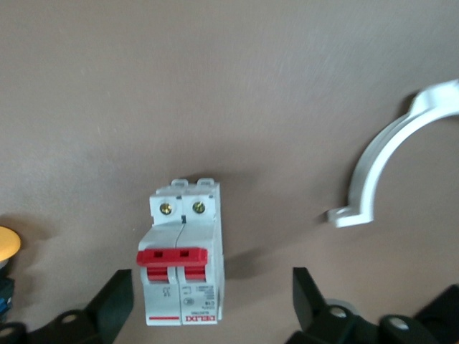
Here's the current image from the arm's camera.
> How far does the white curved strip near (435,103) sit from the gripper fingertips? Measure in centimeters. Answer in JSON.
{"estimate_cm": 16.8}
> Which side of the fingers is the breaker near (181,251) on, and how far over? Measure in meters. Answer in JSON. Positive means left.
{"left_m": 0.012}
